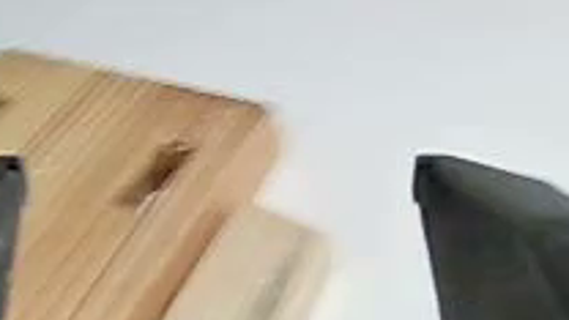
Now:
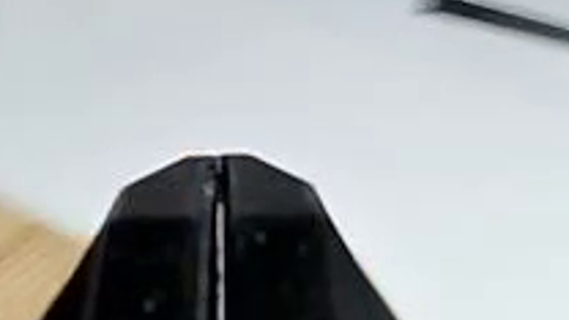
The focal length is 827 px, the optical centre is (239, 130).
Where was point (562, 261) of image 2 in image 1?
out of view
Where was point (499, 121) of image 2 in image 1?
out of view
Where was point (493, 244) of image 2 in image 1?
out of view
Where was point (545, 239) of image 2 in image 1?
out of view
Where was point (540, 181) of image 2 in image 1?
out of view
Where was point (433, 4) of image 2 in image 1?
out of view
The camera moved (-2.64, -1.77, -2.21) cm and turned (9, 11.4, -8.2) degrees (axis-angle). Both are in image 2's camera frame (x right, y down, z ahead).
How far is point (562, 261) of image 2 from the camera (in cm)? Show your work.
Match in image 1: out of view, so can't triangulate
Depth ~ 39.3 cm
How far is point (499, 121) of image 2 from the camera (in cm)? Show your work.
Match in image 1: out of view, so can't triangulate
Depth ~ 51.9 cm
